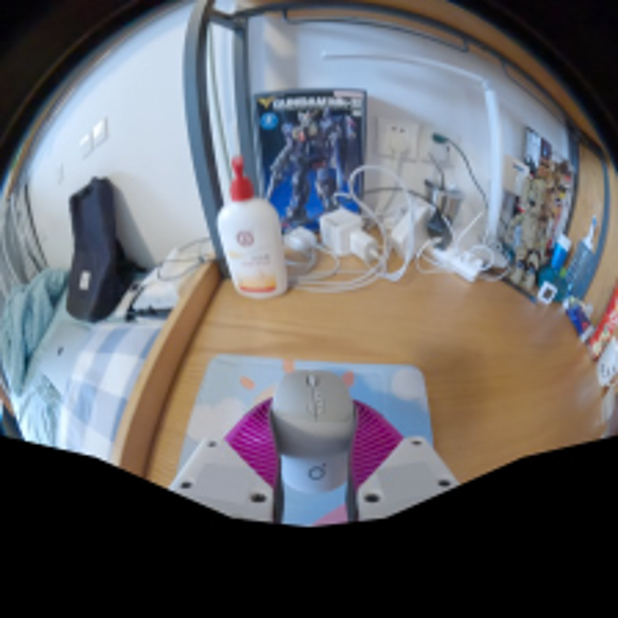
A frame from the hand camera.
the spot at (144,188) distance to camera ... 48.2 centimetres.
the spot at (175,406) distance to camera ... 23.8 centimetres.
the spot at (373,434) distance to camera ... 10.5 centimetres.
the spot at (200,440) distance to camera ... 21.2 centimetres.
